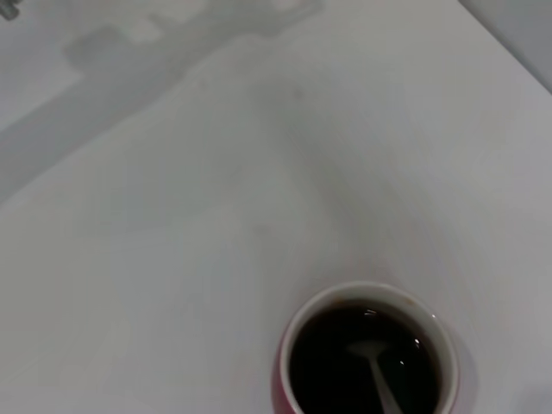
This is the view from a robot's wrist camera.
In the real scene, the cup near (366, 354) and the spot at pixel (106, 121) are separated by 27 cm, point to point.
The photo places the spoon near (379, 375) at a depth of 28 cm.
The actual distance between the spot at pixel (47, 311) and the spoon near (379, 375) is close to 21 cm.
The cup near (366, 354) sits 28 cm from the camera.
The real-world distance between the spot at pixel (411, 257) and the spot at pixel (535, 148) is approximately 13 cm.
